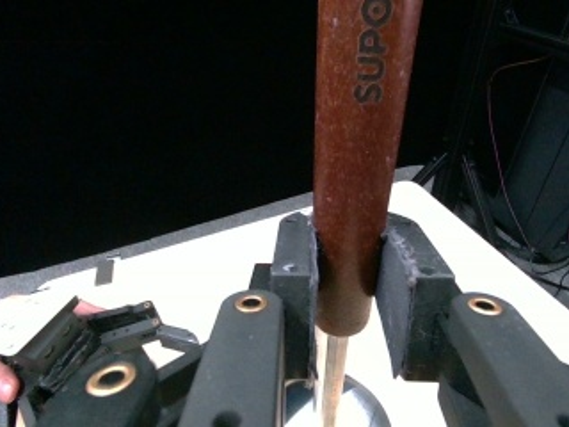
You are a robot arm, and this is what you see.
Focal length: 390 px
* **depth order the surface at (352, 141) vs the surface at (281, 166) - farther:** the surface at (281, 166)
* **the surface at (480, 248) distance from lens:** 21 in
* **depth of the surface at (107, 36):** 26 in
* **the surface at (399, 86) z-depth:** 3 in
